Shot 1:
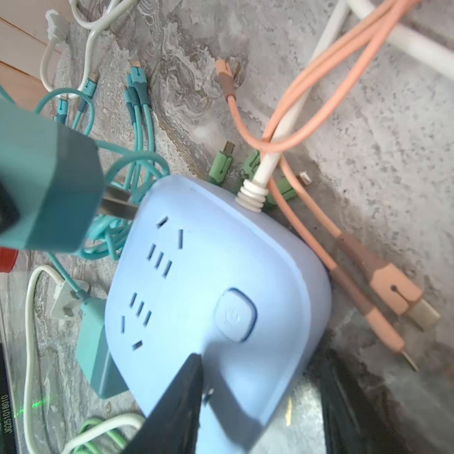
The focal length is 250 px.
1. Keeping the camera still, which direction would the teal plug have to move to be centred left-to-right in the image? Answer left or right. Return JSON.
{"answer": "right"}
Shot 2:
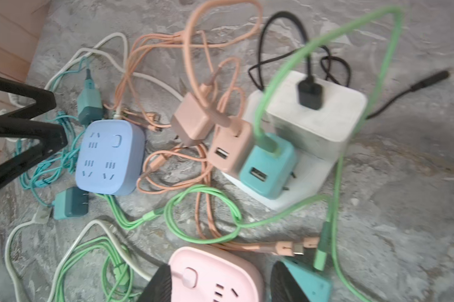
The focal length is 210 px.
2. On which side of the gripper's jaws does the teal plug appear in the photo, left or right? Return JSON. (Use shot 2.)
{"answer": "left"}
